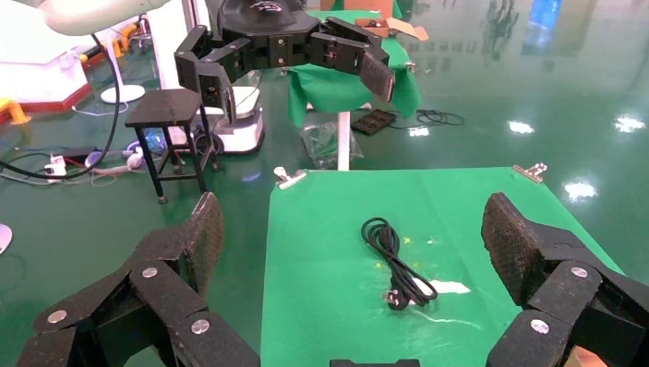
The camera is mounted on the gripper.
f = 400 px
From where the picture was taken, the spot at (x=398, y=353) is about 549 mm away.
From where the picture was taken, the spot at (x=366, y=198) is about 827 mm away.
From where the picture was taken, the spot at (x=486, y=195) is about 832 mm away.
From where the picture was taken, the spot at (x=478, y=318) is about 593 mm away.
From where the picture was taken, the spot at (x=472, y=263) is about 683 mm away.
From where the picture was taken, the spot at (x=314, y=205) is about 812 mm away.
